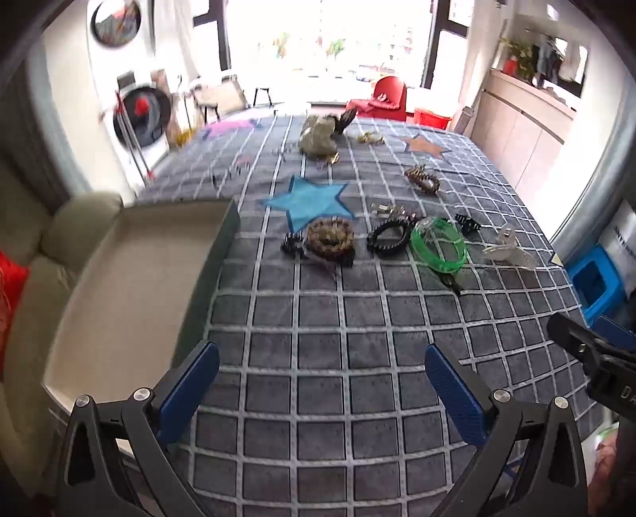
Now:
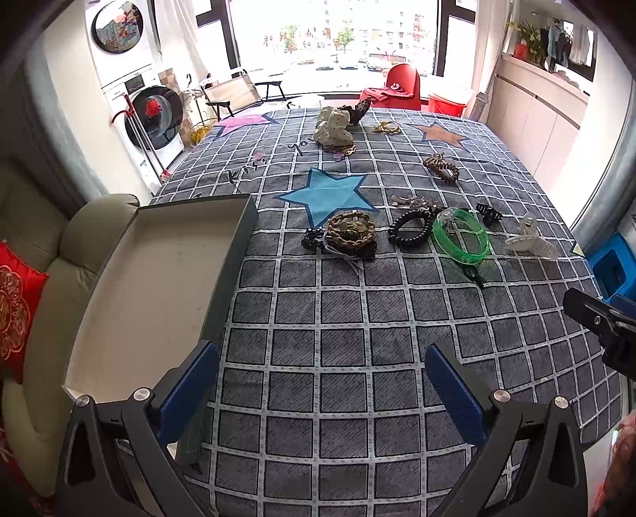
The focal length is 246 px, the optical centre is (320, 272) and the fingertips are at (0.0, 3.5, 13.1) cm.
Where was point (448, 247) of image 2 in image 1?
[425, 255]
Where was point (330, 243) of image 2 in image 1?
[309, 249]
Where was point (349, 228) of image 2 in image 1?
[329, 234]
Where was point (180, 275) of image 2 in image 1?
[160, 275]
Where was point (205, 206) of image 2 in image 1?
[188, 208]
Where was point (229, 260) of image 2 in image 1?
[209, 262]
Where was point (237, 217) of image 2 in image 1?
[218, 220]
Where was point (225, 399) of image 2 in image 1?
[203, 401]
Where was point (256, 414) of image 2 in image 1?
[233, 415]
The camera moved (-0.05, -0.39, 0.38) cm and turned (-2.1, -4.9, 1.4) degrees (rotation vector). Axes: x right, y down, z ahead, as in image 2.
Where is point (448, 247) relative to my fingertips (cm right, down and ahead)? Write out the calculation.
Match in image 1: (425, 255)
Lens distortion: too large to triangulate
Depth ~ 23.9 cm
Right of the camera ~ 13.7 cm
Down from the camera ~ -2.7 cm
Offset = (right, down, depth) - fingertips = (13.7, -2.7, 23.9) - (0.0, 3.5, 13.1) = (13.7, -6.2, 10.8) cm
If I closed now, would that point be between the fingertips? no
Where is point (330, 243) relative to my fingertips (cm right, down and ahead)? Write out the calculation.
Match in image 1: (309, 249)
Lens distortion: small
Without the rotation = (309, 249) rotated by (2.1, 4.9, -1.4) degrees = (329, 240)
Parallax in y = 240 - 243 = -3 px, too small to triangulate
Depth ~ 25.7 cm
Right of the camera = (x - centre x) * depth / focal length = (330 - 320) * 25.7 / 246 = 1.0 cm
Down from the camera = (y - centre y) * depth / focal length = (243 - 272) * 25.7 / 246 = -3.0 cm
Offset = (right, down, depth) - fingertips = (1.0, -3.0, 25.7) - (0.0, 3.5, 13.1) = (1.0, -6.5, 12.6) cm
If I closed now, would that point be between the fingertips? no
